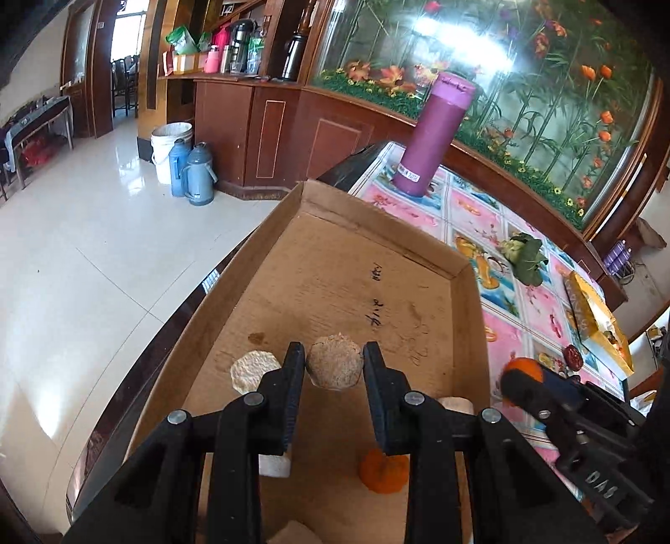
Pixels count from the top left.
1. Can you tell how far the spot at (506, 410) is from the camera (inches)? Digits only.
7.5
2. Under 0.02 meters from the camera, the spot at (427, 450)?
No.
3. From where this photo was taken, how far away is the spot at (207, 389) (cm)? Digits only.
13.8
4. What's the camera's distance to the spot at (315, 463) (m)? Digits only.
0.129
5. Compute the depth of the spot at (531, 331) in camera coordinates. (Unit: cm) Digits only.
27.3
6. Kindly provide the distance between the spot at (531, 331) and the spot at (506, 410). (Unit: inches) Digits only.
5.6
